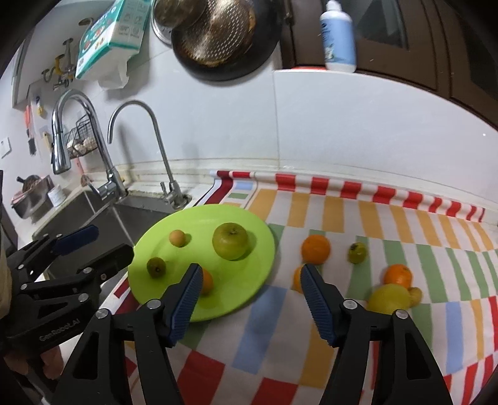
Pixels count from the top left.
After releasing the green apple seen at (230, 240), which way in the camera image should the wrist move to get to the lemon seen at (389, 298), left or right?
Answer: right
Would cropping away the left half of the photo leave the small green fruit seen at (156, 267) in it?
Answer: no
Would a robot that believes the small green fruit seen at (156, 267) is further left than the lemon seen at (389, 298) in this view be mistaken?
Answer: no
